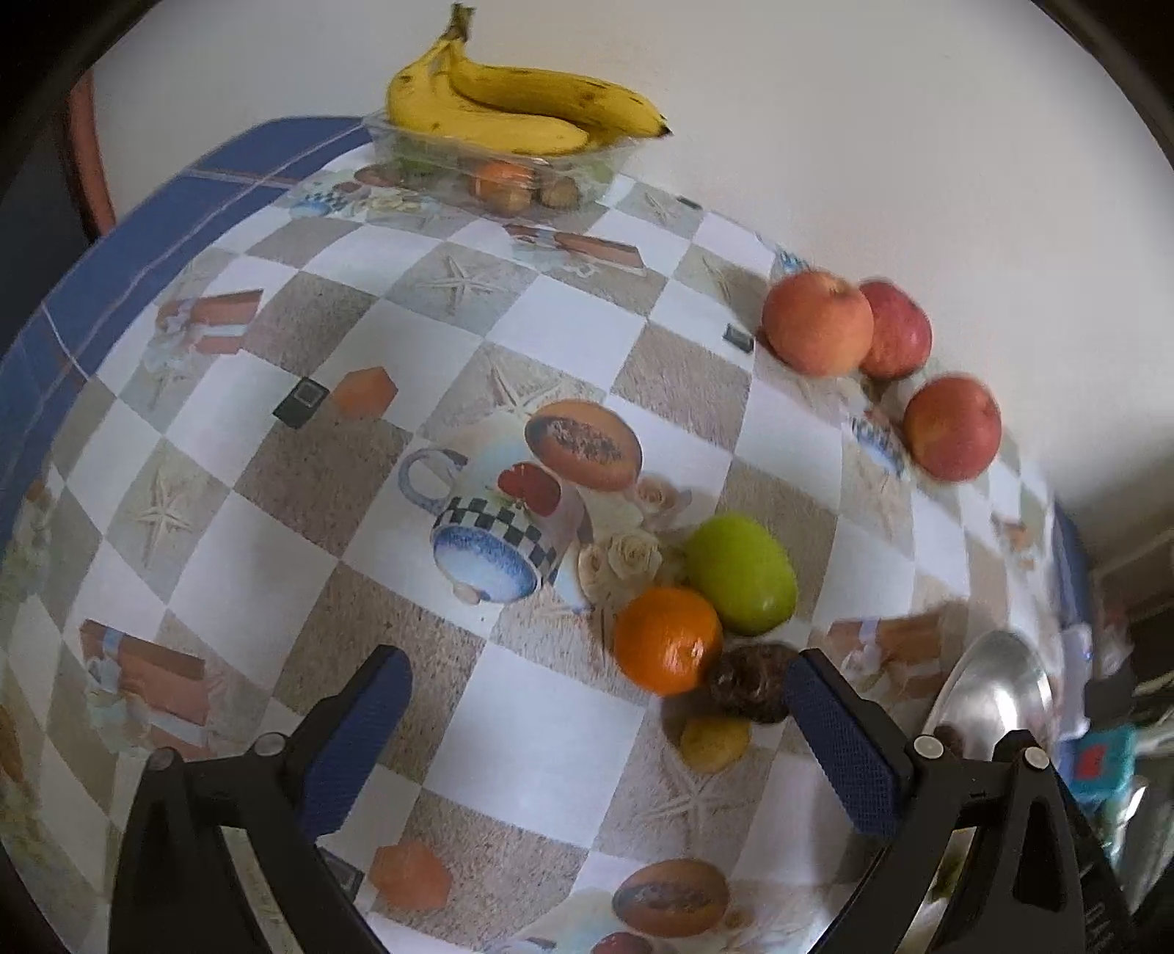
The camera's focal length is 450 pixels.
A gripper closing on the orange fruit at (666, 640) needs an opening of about 4cm.
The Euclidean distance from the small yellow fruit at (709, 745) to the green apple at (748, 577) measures 6cm.
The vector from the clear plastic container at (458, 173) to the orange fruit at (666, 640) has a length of 31cm.
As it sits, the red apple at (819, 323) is 5cm tall.
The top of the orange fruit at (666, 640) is 3cm above the table.
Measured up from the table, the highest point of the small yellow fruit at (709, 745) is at 2cm.
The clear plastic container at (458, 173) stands 4cm high.
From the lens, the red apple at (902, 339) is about 24cm away.
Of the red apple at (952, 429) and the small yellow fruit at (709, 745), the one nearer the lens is the small yellow fruit.
